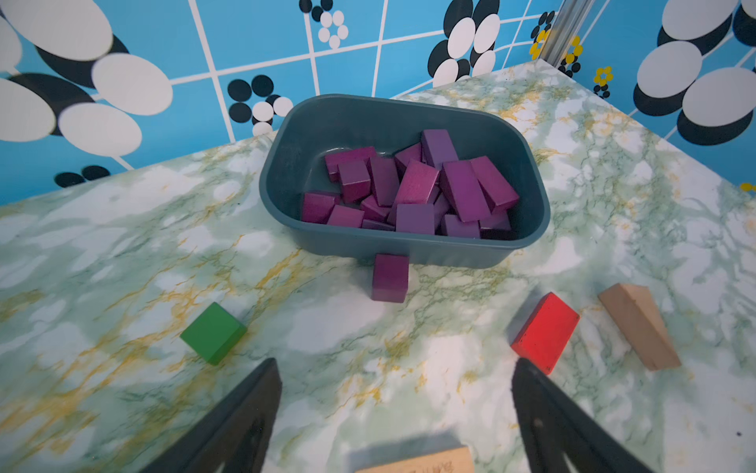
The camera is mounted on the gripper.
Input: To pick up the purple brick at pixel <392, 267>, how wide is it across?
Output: 1.1 in
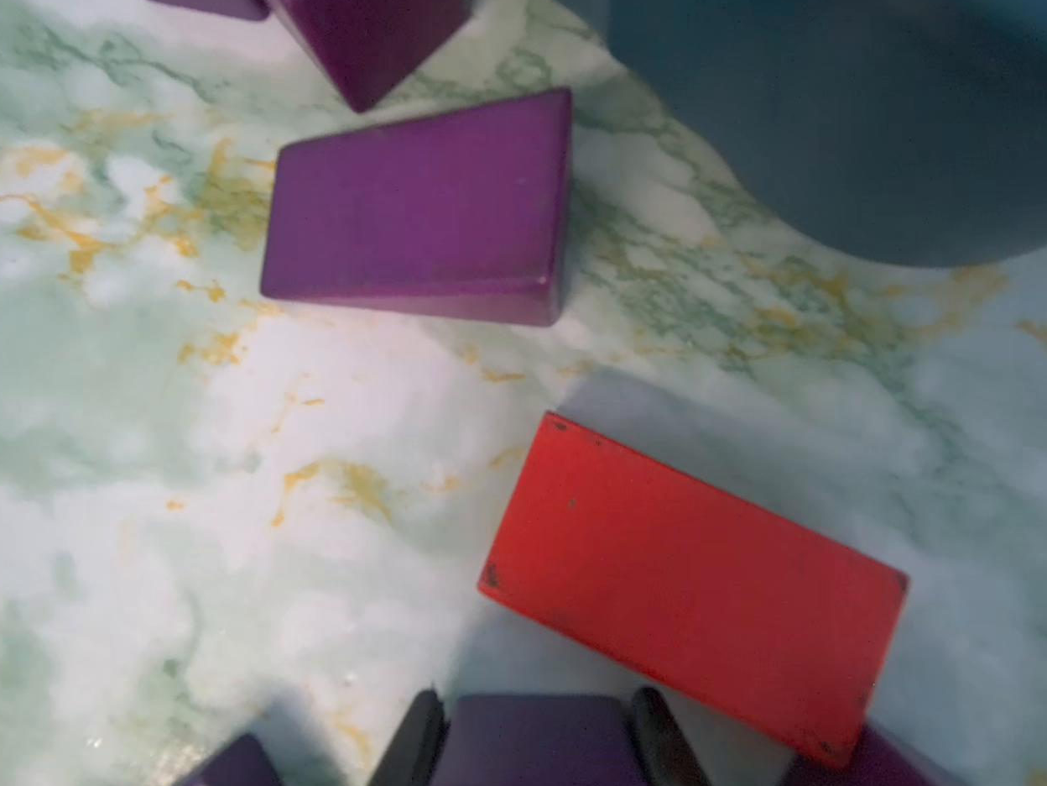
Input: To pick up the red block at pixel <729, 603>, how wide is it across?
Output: 1.2 in
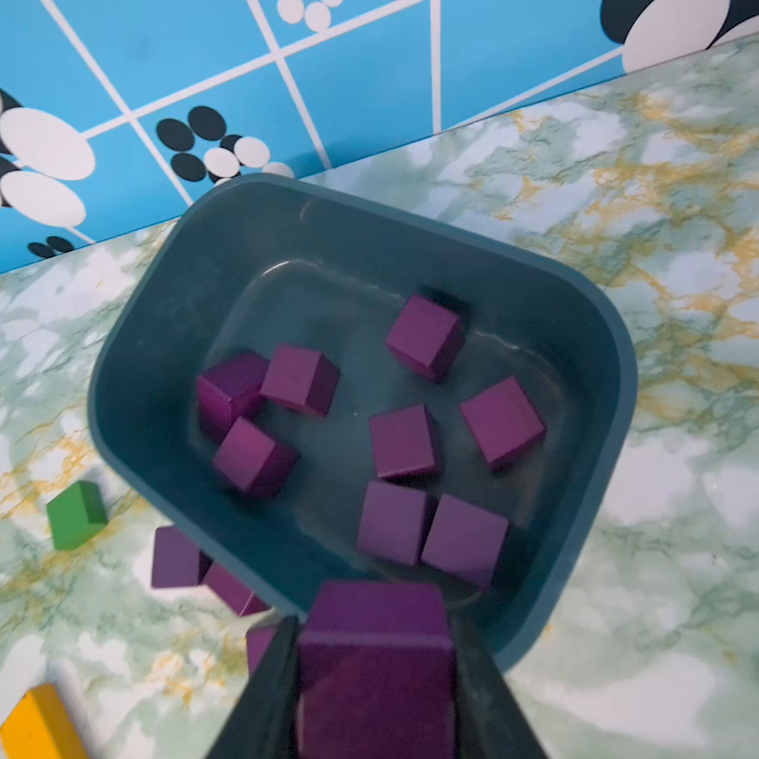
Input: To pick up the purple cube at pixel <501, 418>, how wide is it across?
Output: 1.1 in
